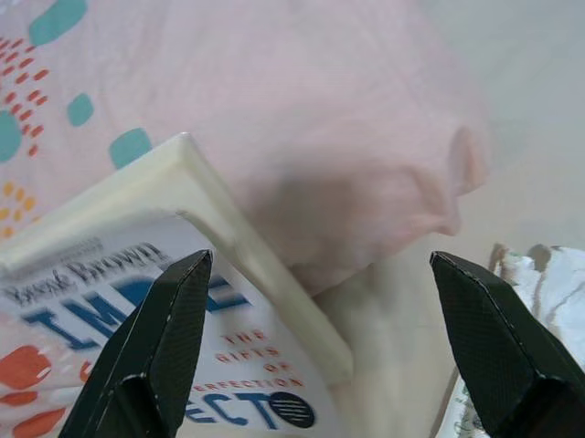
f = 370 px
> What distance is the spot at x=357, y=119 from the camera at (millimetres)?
178 mm from the camera.
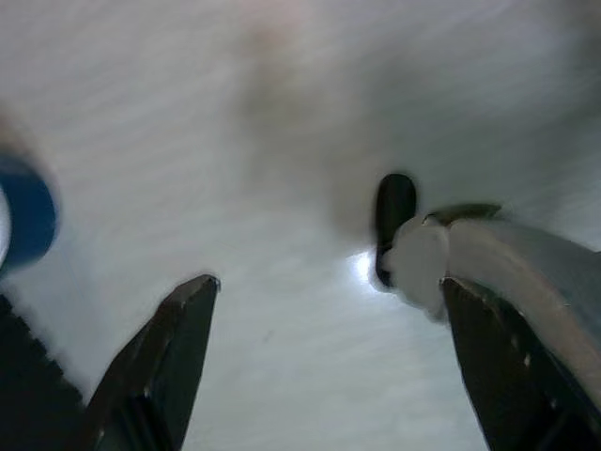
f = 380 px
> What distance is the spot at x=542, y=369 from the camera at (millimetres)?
70 mm from the camera.
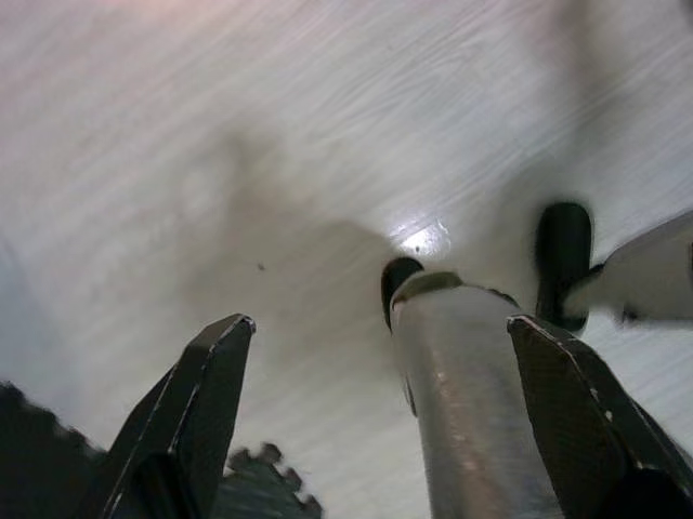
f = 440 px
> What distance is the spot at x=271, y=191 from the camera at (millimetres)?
585 mm from the camera.
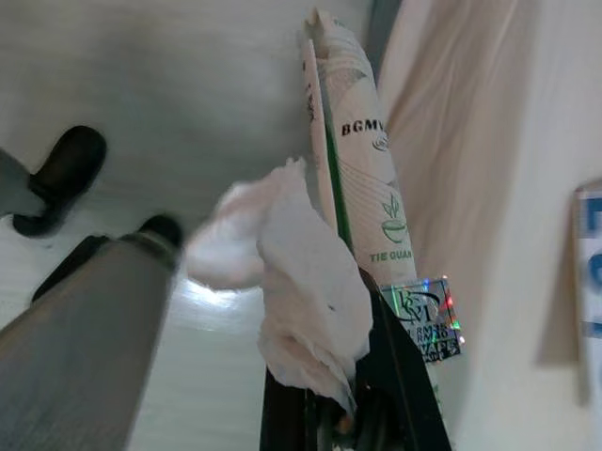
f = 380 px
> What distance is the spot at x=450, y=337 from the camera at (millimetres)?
104 mm from the camera.
